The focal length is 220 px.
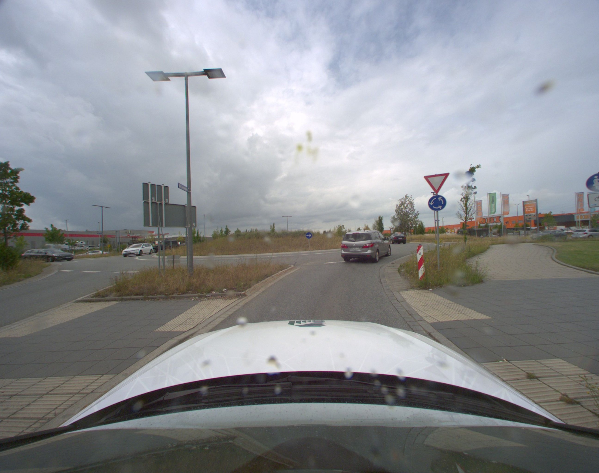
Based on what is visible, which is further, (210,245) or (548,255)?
(210,245)

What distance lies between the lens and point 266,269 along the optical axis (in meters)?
8.67

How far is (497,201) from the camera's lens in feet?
150

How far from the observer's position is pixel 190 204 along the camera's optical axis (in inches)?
293

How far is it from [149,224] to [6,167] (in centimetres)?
1214

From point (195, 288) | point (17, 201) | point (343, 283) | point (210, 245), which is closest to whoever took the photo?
point (195, 288)

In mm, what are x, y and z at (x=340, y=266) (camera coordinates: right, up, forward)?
(1697, -1392, 10181)

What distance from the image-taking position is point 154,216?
26.6ft

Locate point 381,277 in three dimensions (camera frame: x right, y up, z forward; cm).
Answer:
(263, -142, 755)

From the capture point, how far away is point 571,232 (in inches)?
1168

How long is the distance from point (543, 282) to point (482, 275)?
1.25 m

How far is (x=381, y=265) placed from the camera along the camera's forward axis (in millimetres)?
10057

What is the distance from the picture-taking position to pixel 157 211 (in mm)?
8134

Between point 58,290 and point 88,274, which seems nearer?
point 58,290

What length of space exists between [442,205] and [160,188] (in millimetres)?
10392

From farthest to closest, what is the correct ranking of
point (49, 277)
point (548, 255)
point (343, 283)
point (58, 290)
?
point (49, 277)
point (548, 255)
point (58, 290)
point (343, 283)

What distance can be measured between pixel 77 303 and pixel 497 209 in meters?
61.0

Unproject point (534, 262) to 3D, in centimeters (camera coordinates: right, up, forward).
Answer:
(873, -102, 846)

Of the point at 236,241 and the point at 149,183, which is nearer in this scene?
the point at 149,183

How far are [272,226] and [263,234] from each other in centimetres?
368

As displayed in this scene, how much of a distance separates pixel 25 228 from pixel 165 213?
12.1 metres

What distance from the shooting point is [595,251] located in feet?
33.5

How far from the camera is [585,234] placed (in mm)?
28462
